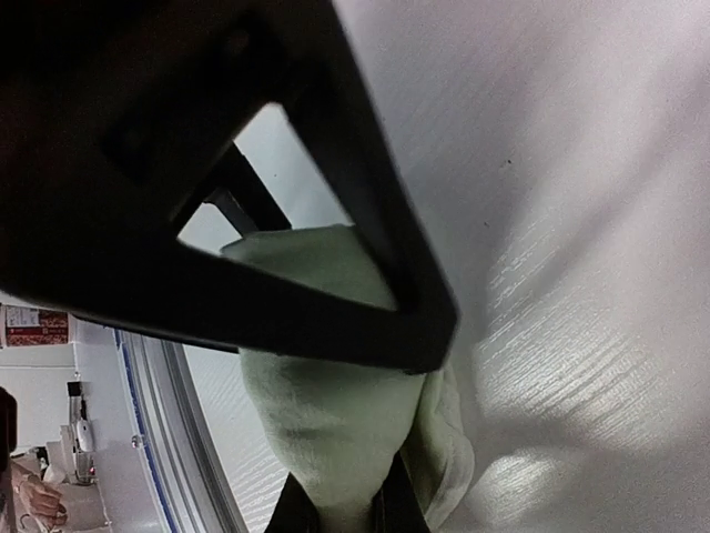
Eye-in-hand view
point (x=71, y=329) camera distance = 59.7 cm
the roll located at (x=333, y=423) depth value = 7.1 cm
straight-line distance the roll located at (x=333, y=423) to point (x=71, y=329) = 75.1 cm
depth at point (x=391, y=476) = 7.5 cm
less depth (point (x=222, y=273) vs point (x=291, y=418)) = point (x=222, y=273)
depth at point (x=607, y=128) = 6.7 cm
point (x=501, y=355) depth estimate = 8.3 cm
